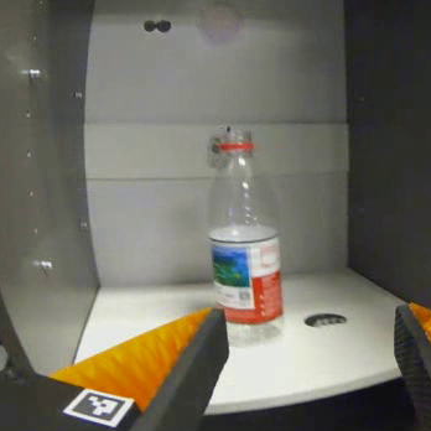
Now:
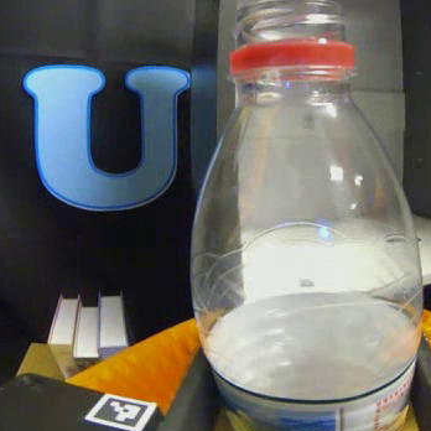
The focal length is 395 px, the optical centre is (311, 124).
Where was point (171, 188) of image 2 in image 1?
hidden
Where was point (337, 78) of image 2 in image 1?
moved
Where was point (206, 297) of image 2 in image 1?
moved
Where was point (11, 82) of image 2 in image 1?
out of view
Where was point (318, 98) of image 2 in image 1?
moved
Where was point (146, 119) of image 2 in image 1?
hidden
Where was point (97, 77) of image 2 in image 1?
hidden
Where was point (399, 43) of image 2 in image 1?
[339, 59]
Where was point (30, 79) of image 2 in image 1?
out of view
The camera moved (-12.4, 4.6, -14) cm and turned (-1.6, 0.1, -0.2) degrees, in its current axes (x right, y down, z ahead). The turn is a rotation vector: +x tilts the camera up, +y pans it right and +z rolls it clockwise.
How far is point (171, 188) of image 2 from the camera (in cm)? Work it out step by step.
Match in image 1: hidden, so can't triangulate
Estimated depth ≈ 71.3 cm
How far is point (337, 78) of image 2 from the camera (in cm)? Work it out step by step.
Match in image 1: it moved, so can't triangulate
Estimated depth ≈ 10.0 cm
